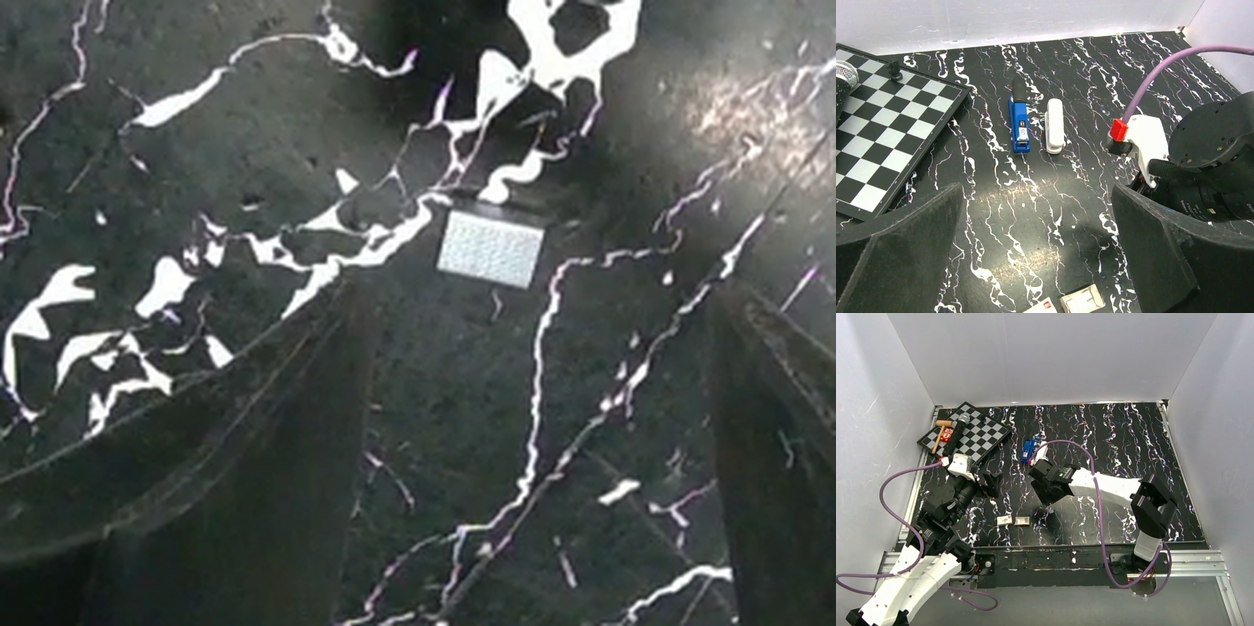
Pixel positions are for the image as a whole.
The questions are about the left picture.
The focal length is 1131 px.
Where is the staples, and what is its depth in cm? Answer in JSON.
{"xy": [495, 245], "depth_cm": 20.2}
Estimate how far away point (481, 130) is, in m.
0.20
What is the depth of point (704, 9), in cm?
18.8
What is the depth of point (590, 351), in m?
0.22
